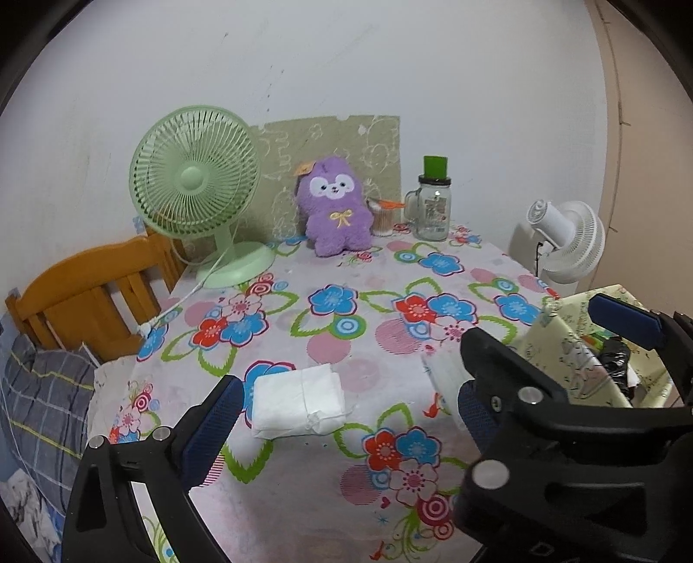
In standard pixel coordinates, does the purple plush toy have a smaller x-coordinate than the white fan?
Yes.
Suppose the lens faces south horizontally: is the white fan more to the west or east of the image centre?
West.
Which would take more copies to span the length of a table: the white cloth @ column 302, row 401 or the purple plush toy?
The white cloth.
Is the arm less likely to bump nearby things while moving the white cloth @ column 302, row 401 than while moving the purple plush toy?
Yes.
